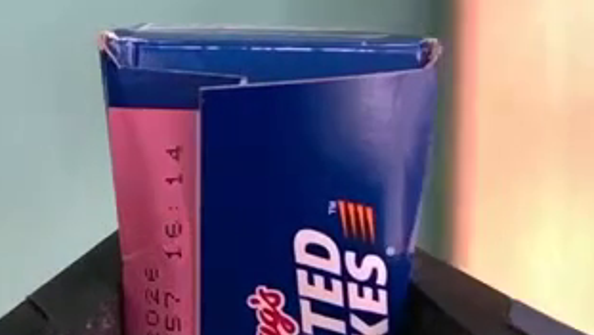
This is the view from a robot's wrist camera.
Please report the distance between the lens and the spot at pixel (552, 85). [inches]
about 9.6 in

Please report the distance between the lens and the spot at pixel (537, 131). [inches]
about 9.8 in

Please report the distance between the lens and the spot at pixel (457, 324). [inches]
about 2.9 in

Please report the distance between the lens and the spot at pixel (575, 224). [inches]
about 10.3 in

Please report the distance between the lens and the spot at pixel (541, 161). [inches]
about 9.9 in

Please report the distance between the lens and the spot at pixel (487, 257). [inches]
about 10.2 in

